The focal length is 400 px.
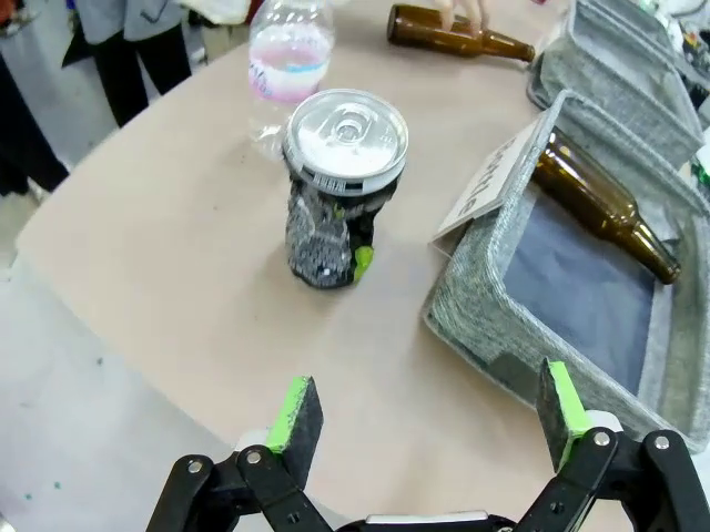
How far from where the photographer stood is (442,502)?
220 mm

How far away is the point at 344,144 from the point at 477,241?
124mm

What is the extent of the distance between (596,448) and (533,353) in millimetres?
147

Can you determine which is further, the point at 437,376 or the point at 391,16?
the point at 391,16

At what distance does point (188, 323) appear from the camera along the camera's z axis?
0.25m

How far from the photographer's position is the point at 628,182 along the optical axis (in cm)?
36.3

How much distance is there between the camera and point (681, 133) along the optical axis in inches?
13.14

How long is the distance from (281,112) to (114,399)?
3.403 feet

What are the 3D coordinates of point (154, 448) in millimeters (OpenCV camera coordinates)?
(-536, 470, 911)

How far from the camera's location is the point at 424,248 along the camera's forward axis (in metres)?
0.30

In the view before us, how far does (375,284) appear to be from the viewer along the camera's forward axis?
0.28m

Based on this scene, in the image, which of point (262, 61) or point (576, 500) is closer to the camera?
point (576, 500)

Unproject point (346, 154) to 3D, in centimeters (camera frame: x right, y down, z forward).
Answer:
(-0.4, -5.1, 16.9)

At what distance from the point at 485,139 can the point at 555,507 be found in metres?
0.37

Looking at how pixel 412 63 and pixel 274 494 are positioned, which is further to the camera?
pixel 412 63

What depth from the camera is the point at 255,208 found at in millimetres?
300

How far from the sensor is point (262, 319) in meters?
0.26
